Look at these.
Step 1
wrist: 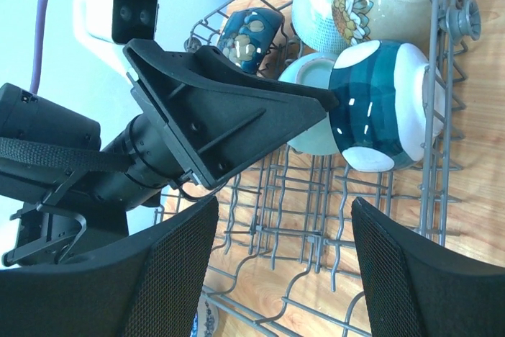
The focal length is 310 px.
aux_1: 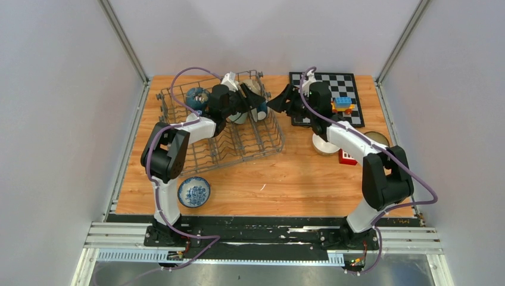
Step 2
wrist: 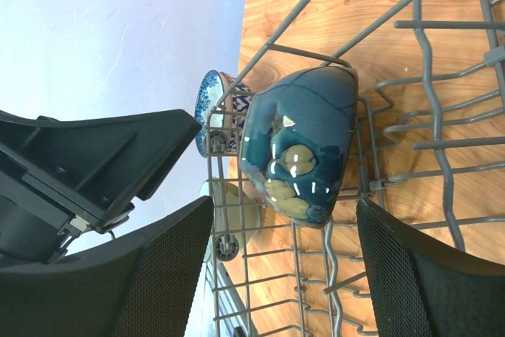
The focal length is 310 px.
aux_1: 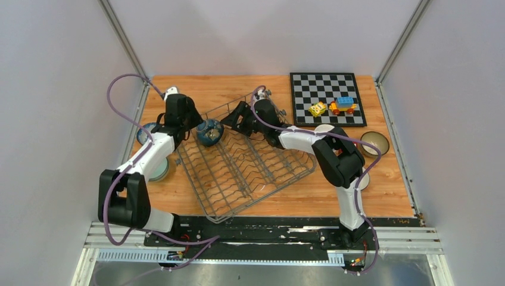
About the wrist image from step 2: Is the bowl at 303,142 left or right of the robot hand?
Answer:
right
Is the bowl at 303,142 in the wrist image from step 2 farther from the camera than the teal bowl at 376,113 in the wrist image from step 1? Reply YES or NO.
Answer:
NO.
